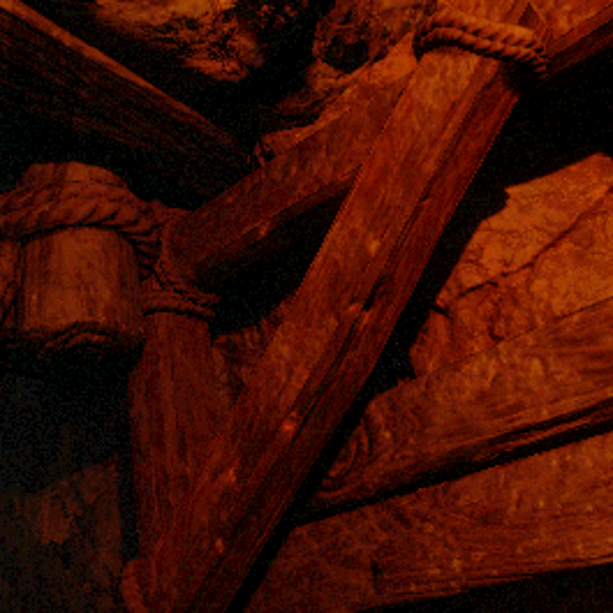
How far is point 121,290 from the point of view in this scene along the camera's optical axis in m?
2.09

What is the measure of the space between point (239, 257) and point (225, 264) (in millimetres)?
53

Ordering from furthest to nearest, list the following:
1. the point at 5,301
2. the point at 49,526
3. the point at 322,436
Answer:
the point at 49,526, the point at 5,301, the point at 322,436

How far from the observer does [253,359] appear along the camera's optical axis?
8.61 feet

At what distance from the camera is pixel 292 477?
67.7 inches

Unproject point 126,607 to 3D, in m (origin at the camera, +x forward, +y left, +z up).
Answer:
(1.74, 0.42, -0.70)

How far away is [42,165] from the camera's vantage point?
7.15ft

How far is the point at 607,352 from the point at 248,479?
824 millimetres

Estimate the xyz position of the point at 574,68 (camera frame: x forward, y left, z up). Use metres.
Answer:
(1.66, -0.61, 0.54)

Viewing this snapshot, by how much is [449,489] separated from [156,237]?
3.69 feet

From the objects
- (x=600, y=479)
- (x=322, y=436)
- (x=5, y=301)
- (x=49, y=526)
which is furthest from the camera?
(x=49, y=526)

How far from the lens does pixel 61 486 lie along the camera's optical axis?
2921mm

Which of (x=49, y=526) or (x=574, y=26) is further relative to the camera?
(x=49, y=526)

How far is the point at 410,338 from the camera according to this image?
214 cm

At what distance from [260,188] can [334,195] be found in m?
0.27

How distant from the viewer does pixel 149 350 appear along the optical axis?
2224mm

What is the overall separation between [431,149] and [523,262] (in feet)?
2.00

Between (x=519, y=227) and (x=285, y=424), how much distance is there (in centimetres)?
90

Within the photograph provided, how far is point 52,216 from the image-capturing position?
2016 millimetres

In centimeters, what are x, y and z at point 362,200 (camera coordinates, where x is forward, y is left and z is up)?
(163, -12, 23)

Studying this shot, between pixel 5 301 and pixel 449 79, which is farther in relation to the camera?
pixel 5 301

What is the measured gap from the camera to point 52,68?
6.01 ft

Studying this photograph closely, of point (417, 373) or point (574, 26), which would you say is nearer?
point (574, 26)
